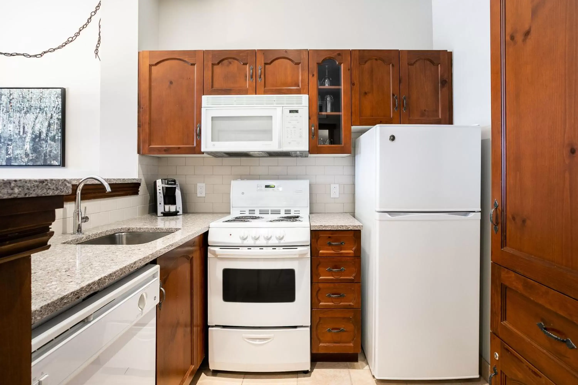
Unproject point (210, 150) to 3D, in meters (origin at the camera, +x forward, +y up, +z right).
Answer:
(2.23, 0.31, -0.57)

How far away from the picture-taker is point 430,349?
72.1 inches

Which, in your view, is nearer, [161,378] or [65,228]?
[161,378]

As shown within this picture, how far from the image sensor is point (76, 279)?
85 cm

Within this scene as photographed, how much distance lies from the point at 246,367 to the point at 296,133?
5.22ft

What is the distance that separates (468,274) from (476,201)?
1.43 ft

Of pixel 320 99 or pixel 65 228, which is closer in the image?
pixel 65 228

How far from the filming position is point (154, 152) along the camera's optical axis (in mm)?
2322

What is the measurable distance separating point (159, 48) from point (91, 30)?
0.51 meters

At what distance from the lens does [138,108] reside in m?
2.32

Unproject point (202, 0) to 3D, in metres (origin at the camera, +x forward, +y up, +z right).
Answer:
(2.69, 1.68, -0.75)

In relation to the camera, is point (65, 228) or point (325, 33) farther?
point (325, 33)

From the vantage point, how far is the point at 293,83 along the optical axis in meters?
2.30

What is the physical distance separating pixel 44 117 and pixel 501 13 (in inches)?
119

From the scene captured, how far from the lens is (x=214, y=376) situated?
6.44 ft

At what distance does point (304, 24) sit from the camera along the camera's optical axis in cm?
267

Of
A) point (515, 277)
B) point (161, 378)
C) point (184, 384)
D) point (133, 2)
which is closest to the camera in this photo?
point (515, 277)

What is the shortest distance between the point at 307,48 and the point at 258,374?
2.55 meters

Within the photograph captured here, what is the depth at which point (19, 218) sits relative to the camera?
0.40m

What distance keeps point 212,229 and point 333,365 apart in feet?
3.94

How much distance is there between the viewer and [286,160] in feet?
8.63

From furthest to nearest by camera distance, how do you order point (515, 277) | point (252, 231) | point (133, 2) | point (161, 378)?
point (133, 2), point (252, 231), point (161, 378), point (515, 277)

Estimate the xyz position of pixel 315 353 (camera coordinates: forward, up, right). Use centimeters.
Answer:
(201, -105, 17)
